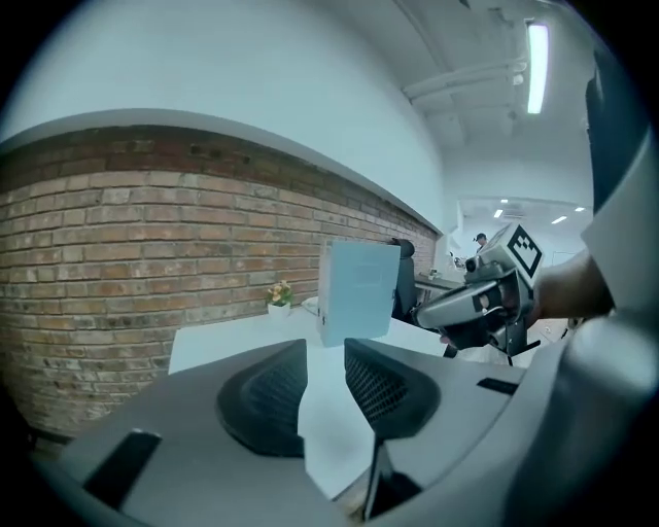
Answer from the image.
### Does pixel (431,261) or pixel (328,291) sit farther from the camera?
Probably pixel (431,261).

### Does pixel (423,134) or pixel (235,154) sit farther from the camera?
Probably pixel (423,134).

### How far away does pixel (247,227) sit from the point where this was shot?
Close to 0.545 meters.

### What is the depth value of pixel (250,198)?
Depth: 0.535 meters.

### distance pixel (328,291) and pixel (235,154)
Somewhere around 0.596 meters.

